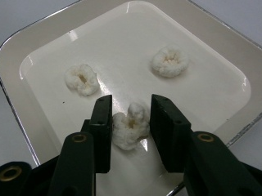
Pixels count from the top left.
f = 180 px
Question: If I drew a straight line from the cream tray seen at column 15, row 108 to the point at column 188, row 113, how long would it be (centimeters)? Answer in a sentence.
Answer: The point at column 188, row 113 lies at a distance from the cream tray seen at column 15, row 108 of about 10.7 centimetres.

Question: What is the Euclidean distance between the point at column 22, row 82 and the point at column 54, row 65 (centimeters)? Reply in plain English.
Answer: Straight-line distance, the point at column 22, row 82 to the point at column 54, row 65: 2.7 centimetres.

Question: what depth is the cream tray seen at column 15, row 108 at
Report lengths in centimeters. Answer in a sentence.
Answer: Seen from the camera, the cream tray seen at column 15, row 108 lies at a depth of 10.2 centimetres.

Question: From the camera, how far is the point at column 256, row 8 (centimeters)? Answer in a sentence.
Answer: Seen from the camera, the point at column 256, row 8 lies at a depth of 16.6 centimetres.

Question: Less than 25 centimetres from the camera: is that where the point at column 259, row 19 is?
Answer: yes

Question: I'd like to know the distance between the point at column 259, row 19 and the point at column 238, row 107. Report lengths in centimeters. Answer in a sentence.
Answer: The point at column 238, row 107 lies at a distance from the point at column 259, row 19 of about 9.4 centimetres.

